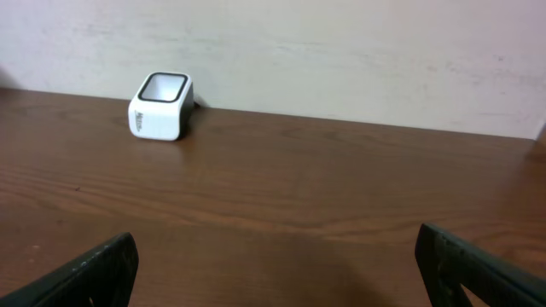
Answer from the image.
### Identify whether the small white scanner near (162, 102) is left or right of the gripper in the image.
Left.

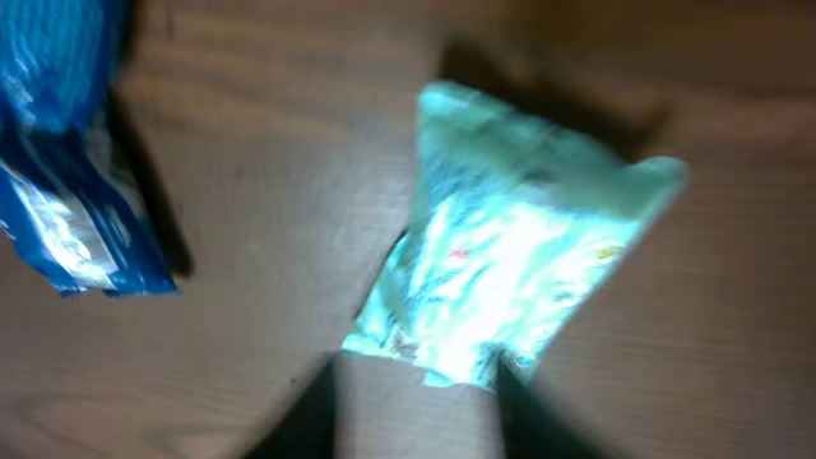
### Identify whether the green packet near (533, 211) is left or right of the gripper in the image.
Right.

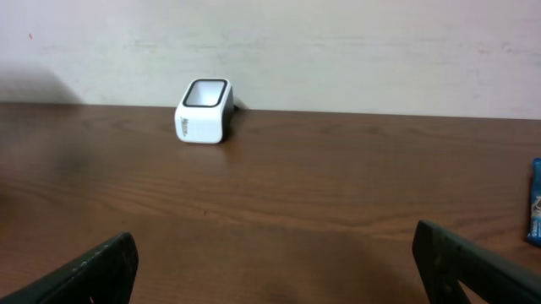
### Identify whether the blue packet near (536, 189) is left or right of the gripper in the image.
Right.

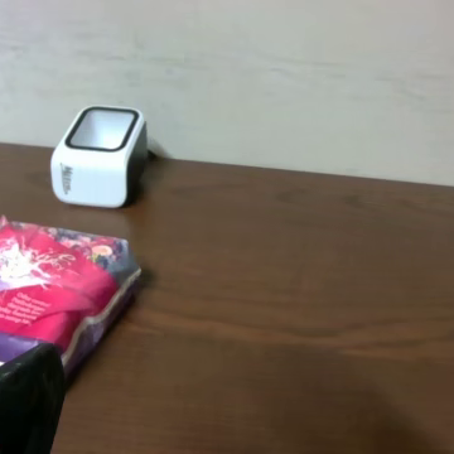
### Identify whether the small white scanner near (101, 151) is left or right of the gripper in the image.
Left.

